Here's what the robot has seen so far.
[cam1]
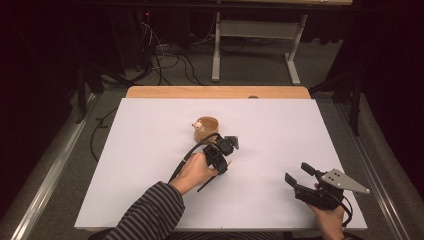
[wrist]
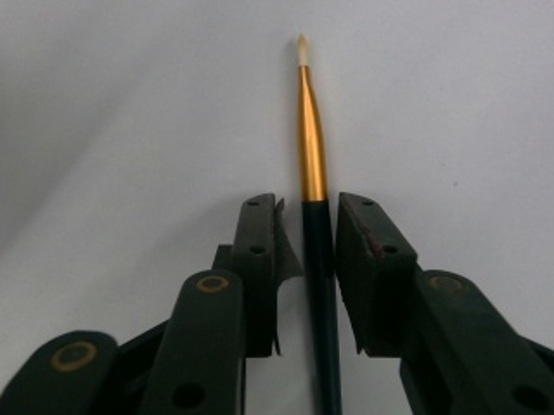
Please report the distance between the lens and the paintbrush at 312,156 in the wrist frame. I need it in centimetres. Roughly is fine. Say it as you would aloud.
ten centimetres

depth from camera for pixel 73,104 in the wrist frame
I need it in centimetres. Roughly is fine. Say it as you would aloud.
ten centimetres

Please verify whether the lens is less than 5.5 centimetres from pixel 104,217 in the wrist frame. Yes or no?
no

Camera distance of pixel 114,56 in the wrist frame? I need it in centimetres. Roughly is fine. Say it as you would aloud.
ten centimetres

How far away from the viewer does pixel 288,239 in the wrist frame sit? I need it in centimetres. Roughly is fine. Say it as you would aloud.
ten centimetres

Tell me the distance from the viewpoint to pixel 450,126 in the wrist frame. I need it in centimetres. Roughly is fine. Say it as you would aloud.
eleven centimetres

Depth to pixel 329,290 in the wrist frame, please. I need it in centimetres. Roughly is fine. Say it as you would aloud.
ten centimetres

